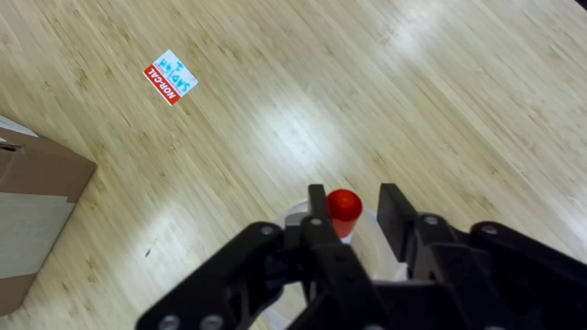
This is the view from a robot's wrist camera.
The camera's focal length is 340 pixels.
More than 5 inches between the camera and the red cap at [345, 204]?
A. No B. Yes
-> B.
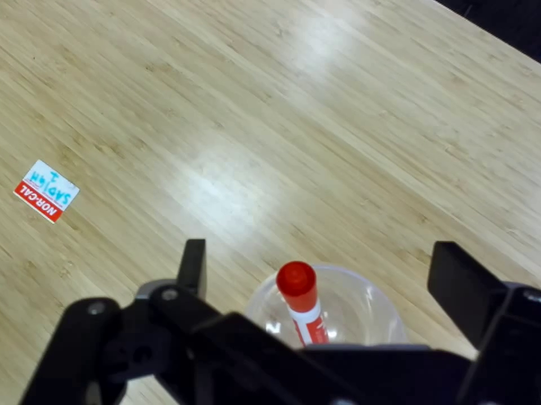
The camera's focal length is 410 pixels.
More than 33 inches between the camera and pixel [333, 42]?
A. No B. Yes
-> A.
